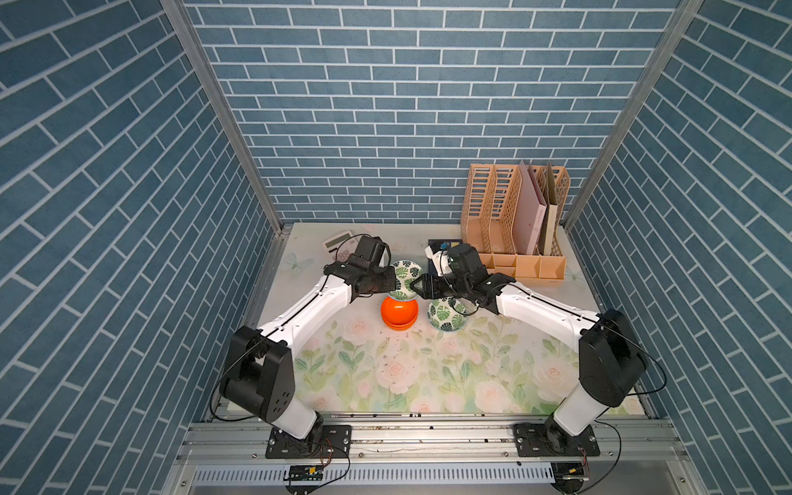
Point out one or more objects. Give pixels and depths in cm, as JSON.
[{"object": "tan folder", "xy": [550, 229], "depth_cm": 94.8}, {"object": "pink folder", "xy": [529, 227], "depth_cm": 97.5}]
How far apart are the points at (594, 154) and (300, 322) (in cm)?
106.3
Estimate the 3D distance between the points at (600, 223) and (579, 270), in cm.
18.0
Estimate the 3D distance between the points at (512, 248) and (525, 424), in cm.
61.2
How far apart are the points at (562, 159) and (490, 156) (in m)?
0.251
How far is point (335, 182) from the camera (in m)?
1.112
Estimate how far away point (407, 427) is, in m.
0.784
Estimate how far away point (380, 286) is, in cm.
75.6
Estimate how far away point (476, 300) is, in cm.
65.1
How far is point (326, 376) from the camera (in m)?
0.858
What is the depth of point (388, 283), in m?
0.778
